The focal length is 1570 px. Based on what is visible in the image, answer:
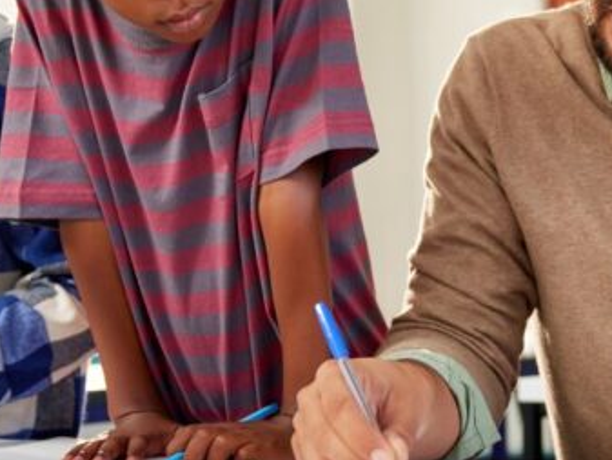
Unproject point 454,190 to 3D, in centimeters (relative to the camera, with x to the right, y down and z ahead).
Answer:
(16, -4, 166)

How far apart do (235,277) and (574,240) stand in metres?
0.35

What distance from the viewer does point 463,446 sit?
1.43 meters

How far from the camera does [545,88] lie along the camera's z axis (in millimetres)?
1658

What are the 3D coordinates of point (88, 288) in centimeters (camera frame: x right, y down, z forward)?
(-23, 6, 168)

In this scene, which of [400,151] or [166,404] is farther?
[400,151]

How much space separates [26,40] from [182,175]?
0.81 feet

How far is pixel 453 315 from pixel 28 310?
482mm

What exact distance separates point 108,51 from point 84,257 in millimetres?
215

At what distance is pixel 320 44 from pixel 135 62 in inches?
7.8

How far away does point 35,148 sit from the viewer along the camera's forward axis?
5.51ft

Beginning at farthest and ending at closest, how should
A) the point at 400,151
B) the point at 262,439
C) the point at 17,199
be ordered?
the point at 400,151, the point at 17,199, the point at 262,439

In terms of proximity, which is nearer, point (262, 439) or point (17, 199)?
point (262, 439)

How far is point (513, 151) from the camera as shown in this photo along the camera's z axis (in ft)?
5.42

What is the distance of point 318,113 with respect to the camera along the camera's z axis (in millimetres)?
1529

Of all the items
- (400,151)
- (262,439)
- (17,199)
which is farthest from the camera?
(400,151)

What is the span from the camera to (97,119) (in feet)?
5.42

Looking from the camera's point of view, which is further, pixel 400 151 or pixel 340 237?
pixel 400 151

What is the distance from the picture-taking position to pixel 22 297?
178 cm

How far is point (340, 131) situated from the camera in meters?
1.52

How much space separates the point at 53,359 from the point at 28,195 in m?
0.21

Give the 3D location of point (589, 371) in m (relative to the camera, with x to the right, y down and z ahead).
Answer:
(0.30, 0.15, 1.63)

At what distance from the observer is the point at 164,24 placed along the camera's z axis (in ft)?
4.94
